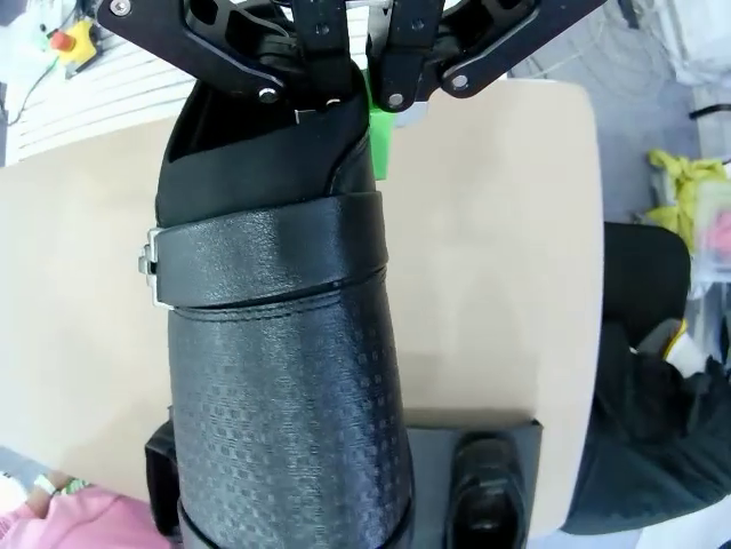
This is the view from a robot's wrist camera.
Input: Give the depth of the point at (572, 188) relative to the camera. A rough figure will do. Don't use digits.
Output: Forty-two centimetres
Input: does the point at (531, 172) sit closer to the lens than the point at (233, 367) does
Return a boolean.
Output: False
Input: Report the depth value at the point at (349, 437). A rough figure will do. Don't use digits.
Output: Ten centimetres
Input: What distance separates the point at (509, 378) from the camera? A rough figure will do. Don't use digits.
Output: Forty-five centimetres
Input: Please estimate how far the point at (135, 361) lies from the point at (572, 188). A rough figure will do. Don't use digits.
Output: Sixty-one centimetres
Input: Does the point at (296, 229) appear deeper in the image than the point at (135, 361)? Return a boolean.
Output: False
